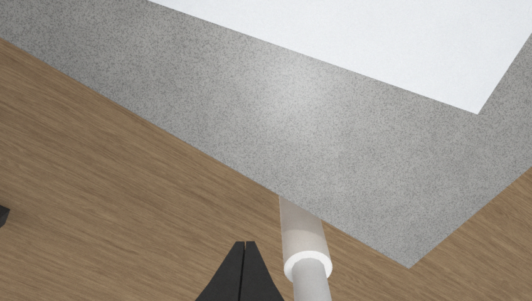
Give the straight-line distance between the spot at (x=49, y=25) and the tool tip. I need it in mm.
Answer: Around 442 millimetres, I'd say.
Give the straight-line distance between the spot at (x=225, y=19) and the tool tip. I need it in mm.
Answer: Around 349 millimetres, I'd say.
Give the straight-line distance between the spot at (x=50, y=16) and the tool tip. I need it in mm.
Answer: Around 440 millimetres, I'd say.
